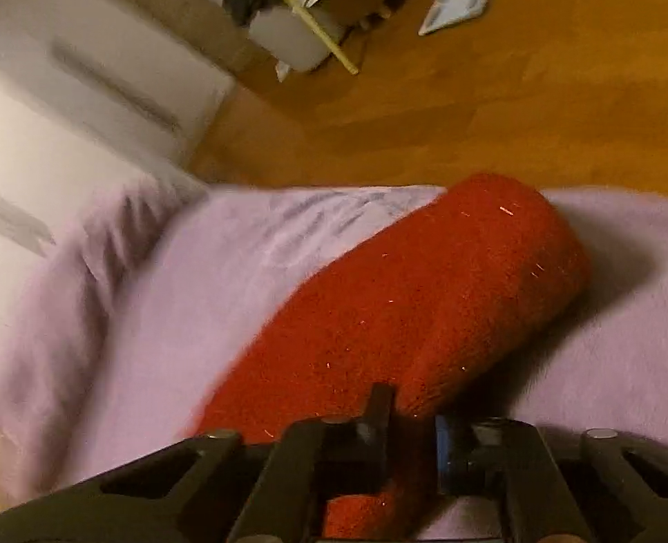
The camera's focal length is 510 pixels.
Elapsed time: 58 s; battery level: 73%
Query: Depth to the red sleeve at (439, 291), please. Answer in cm.
Result: 13.9 cm
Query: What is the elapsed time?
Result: The elapsed time is 58 s.
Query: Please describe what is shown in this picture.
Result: A black gripper is positioned around a piece of fuzzy fabric lying on a soft covered surface, with a floor and several items in the background.
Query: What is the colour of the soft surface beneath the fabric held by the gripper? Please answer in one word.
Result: Lilac
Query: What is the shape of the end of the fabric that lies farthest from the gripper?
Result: The far end of the fabric is rounded.
